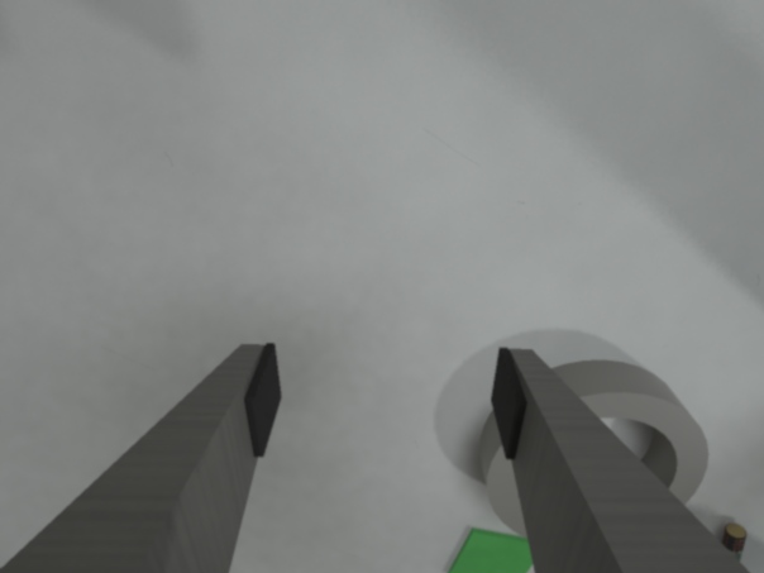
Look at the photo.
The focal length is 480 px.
Question: How should I move — left/right, up/down — so the gripper aims at the tile? Measure in centimeters.
Answer: Right 5.9 centimetres, down 21.0 centimetres.

Question: sideways and vertical correction to aim the gripper at the battery? Measure in centimeters.
Answer: Right 19.5 centimetres, down 18.4 centimetres.

Question: What's the horizontal offset of the roll of tape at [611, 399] from the tool tip in this view? Measure in centimeters.
Answer: Right 9.4 centimetres.

